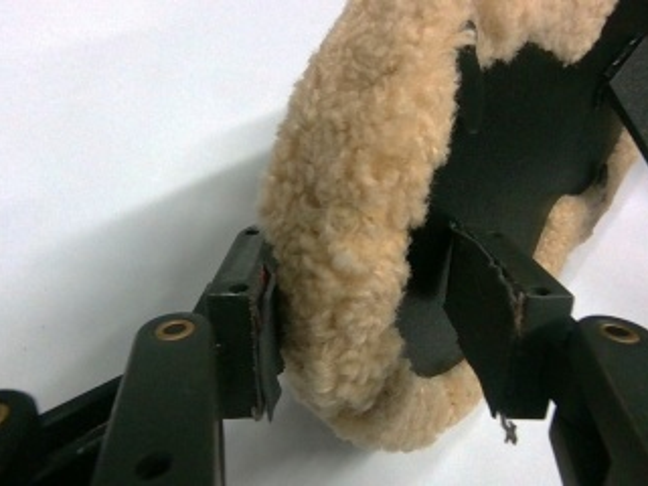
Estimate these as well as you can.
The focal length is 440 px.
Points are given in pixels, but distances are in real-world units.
Input: Any idea how far the spot at pixel [33, 351] is from the spot at pixel [100, 375]?
Output: Approximately 2.0 centimetres.
Input: how far apart the spot at pixel [406, 41] and the spot at pixel [513, 142]
Output: Approximately 5.6 centimetres.
Input: Relative to the camera, is the spot at pixel [100, 375] nearer than the spot at pixel [406, 41]?
Output: No.
Input: Along the optical axis, what's the offset from the spot at pixel [288, 351] to the spot at pixel [272, 21]?
Output: Approximately 16.4 centimetres.
Input: From where the camera stands, is the spot at pixel [33, 351] or the spot at pixel [142, 86] closer?
Output: The spot at pixel [33, 351].
Input: Estimate the distance between the camera and the spot at pixel [513, 142].
Output: Approximately 11.8 centimetres.
